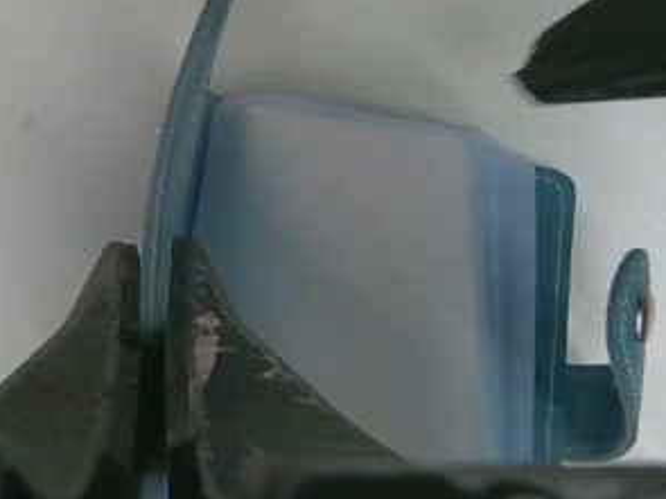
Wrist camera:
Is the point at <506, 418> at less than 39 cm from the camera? Yes
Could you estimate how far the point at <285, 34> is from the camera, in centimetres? Approx. 22.4 cm
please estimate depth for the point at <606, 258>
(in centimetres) Approx. 23.2 cm
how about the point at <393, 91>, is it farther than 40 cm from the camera No
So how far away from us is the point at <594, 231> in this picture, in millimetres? Approx. 232 mm
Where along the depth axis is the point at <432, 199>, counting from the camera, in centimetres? Approx. 20.5 cm
